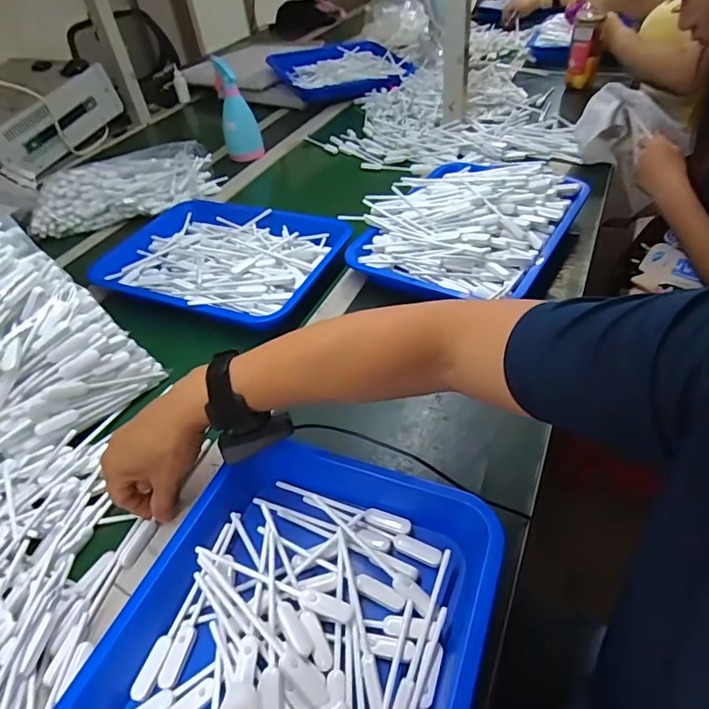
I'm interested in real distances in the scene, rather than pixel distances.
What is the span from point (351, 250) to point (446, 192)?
0.632ft

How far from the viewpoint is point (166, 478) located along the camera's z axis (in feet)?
1.471

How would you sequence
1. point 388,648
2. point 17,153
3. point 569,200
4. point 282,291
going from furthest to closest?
1. point 17,153
2. point 569,200
3. point 282,291
4. point 388,648

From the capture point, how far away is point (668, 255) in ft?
2.892

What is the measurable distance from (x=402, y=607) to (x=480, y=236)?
51.2 centimetres

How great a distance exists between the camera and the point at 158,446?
427 millimetres

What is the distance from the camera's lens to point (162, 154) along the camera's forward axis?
3.252 ft

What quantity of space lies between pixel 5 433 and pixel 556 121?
117.4 centimetres

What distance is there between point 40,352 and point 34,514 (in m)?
0.166

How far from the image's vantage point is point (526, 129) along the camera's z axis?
1060 mm

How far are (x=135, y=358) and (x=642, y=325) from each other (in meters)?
0.544

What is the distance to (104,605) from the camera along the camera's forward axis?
44.4 centimetres

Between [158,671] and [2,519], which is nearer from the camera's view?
[158,671]

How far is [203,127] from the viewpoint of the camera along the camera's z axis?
5.028 feet

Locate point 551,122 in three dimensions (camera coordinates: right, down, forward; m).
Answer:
(0.441, -0.518, 1.106)

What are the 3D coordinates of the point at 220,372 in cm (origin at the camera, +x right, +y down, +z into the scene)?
(-11.6, 1.6, 42.8)

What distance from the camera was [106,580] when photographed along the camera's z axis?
452mm

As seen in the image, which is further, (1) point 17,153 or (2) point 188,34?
(2) point 188,34

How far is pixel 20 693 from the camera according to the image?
0.380 m

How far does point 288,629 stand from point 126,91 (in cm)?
144.7

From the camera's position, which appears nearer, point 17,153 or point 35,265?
point 35,265

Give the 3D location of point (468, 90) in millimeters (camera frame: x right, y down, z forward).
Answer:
(276, -641, 1198)

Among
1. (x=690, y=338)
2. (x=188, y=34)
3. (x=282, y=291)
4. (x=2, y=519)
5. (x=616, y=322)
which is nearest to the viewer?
(x=690, y=338)
